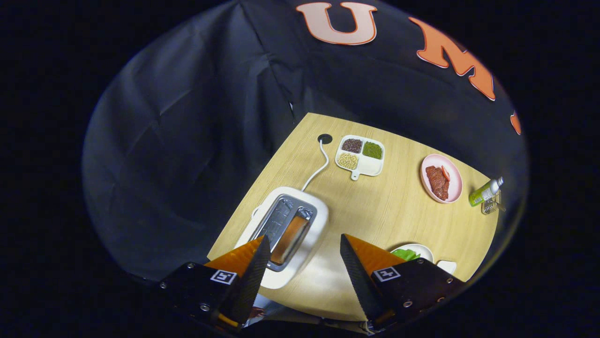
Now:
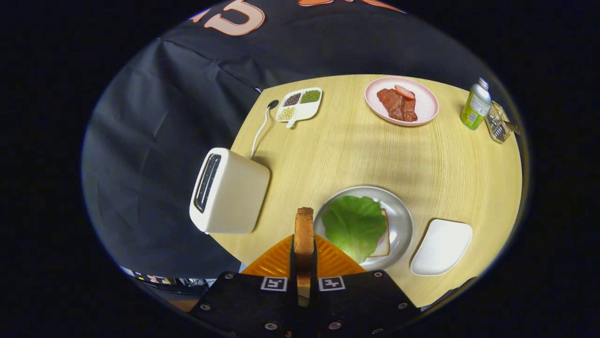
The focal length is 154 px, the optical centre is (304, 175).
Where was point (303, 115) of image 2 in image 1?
[367, 170]
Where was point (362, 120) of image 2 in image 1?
[413, 191]
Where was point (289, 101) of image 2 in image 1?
[348, 145]
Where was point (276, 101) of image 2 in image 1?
[329, 137]
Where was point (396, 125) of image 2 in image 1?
[434, 201]
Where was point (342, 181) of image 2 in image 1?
[395, 238]
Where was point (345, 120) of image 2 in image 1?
[402, 187]
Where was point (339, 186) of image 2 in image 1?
[392, 241]
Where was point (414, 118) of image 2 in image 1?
[446, 197]
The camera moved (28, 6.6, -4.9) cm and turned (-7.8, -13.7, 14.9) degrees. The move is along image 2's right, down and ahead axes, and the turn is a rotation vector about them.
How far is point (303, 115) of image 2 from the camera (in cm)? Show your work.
In image 1: (367, 170)
Lens distortion: too large to triangulate
Depth ~ 42.9 cm
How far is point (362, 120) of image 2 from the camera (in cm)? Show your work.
In image 1: (413, 191)
Lens distortion: too large to triangulate
Depth ~ 35.3 cm
